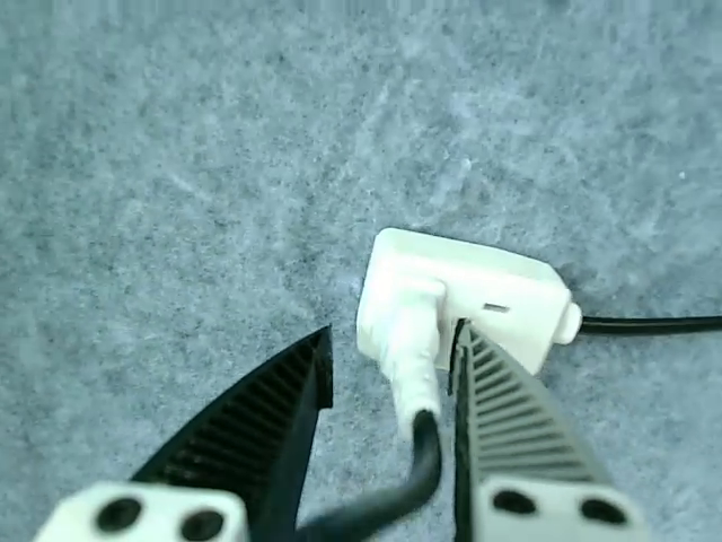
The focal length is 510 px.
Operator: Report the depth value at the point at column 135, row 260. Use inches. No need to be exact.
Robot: approximately 6 inches
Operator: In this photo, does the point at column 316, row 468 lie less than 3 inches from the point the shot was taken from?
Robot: no
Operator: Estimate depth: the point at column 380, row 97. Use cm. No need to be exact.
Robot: approximately 12 centimetres
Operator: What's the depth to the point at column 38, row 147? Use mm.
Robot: approximately 131 millimetres
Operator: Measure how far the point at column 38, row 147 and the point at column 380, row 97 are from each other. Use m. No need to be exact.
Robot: approximately 0.09 metres
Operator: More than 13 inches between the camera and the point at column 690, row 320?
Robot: no
